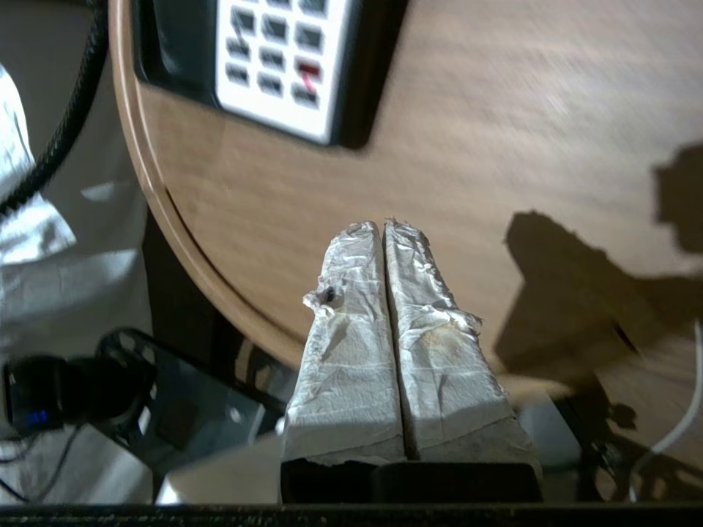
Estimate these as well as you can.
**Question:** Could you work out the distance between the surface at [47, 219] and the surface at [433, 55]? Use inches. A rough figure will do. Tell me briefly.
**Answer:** Approximately 21 inches.

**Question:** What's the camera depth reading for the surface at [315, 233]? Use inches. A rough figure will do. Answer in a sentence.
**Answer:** The camera is 11 inches from the surface at [315, 233].

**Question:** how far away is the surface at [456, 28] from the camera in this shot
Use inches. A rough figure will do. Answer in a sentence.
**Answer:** I'd say 8 inches.

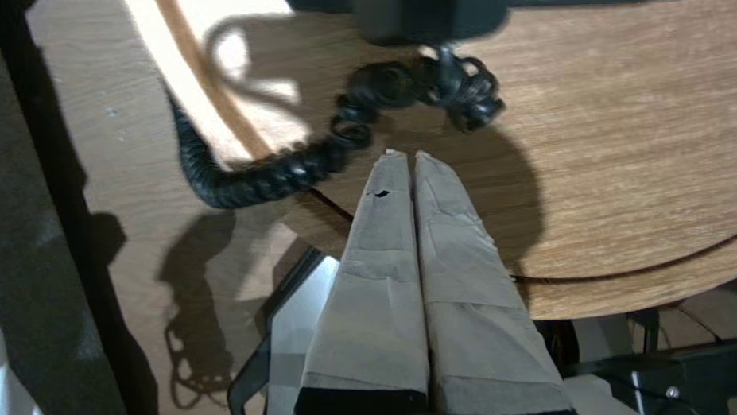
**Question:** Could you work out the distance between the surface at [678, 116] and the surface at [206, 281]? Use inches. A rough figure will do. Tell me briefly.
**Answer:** Approximately 30 inches.

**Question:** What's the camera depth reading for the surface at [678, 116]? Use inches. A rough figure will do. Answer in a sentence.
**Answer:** The camera is 9 inches from the surface at [678, 116].

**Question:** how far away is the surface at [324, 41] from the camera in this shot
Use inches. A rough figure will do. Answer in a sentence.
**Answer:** I'd say 8 inches.

